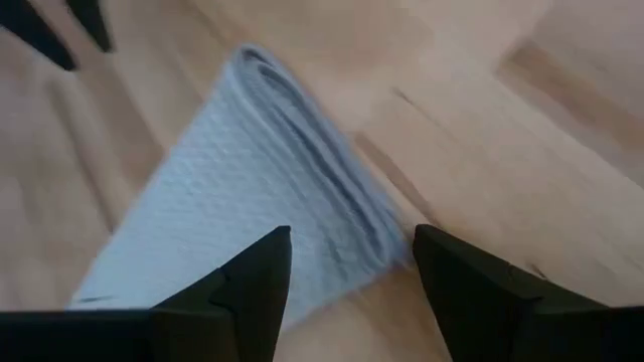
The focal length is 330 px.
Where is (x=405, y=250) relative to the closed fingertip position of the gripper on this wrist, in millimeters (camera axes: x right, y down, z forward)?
(15, 4, 1)

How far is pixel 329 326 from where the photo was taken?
125mm

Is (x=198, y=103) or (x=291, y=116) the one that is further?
(x=198, y=103)

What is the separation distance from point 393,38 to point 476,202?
6.2 cm

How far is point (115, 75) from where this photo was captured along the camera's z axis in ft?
0.708

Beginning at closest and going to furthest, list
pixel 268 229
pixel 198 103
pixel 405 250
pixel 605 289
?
pixel 605 289 < pixel 405 250 < pixel 268 229 < pixel 198 103

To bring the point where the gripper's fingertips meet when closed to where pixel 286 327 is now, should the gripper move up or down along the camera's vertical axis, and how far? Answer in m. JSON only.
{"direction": "down", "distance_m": 0.042}

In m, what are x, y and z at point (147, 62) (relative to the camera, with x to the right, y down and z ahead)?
(-0.109, -0.073, 0.195)

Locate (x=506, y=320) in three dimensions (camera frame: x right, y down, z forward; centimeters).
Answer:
(3.4, 2.6, 6.2)

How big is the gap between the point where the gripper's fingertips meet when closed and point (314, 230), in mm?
21

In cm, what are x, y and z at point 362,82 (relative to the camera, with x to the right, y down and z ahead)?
(1.2, -3.7, 11.9)

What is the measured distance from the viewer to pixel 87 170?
0.771 feet

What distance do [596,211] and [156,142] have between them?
0.202 meters

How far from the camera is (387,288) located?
11.3 centimetres

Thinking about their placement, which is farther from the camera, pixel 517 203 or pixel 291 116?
pixel 291 116

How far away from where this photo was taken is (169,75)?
0.601 feet

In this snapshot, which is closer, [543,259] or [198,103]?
[543,259]

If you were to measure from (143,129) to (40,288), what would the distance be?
0.662 feet

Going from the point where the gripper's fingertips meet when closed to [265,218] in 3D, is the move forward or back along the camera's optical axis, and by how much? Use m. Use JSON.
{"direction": "forward", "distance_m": 0.026}

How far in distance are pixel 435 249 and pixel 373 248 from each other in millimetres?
26

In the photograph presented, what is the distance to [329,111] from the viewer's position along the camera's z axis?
0.126 metres

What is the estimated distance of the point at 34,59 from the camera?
29.3 cm

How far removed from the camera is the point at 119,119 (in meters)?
0.212

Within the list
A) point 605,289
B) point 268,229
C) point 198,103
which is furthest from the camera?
point 198,103

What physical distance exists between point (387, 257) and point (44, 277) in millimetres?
313

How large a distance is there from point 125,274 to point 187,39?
0.140 meters

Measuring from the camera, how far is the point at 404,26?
11.1 cm
